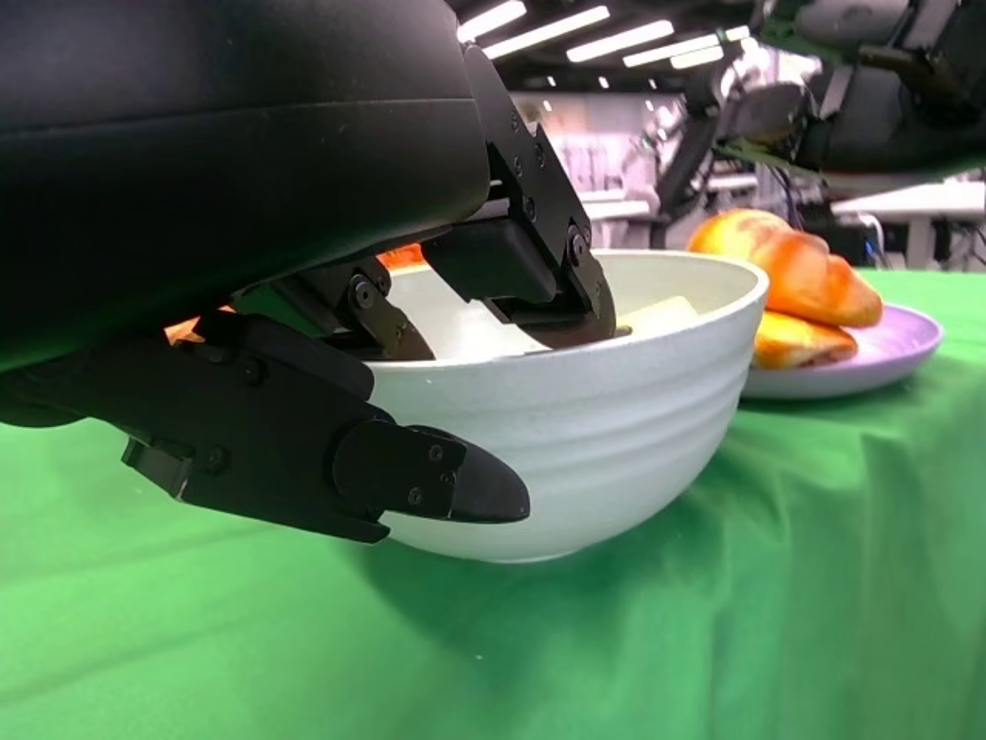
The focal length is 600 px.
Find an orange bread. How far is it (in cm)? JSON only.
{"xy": [817, 285], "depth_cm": 30.7}
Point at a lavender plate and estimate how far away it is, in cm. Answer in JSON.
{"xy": [878, 370], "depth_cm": 32.3}
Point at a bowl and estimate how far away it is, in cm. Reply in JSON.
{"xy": [607, 427], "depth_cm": 16.6}
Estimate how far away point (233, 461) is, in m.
0.10
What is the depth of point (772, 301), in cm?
31.8
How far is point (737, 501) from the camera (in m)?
0.25
